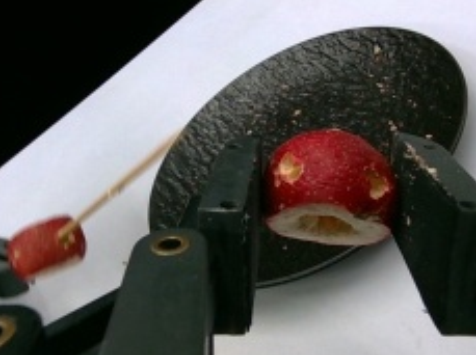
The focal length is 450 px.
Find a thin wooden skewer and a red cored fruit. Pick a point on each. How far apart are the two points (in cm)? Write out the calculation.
Thin wooden skewer: at (127, 177), depth ≈ 38.8 cm
Red cored fruit: at (329, 173), depth ≈ 9.0 cm
Gap across the image ≈ 14.9 cm
Depth gap = 38.8 − 9.0 = 29.8 cm
Total distance = √(gap across the image² + depth gap²) = √(14.9² + 29.8²) = 33.3 cm
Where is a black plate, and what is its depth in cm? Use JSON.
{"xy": [371, 82], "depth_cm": 29.3}
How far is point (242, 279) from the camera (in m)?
0.073
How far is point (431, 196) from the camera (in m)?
0.081
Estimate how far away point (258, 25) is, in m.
0.491
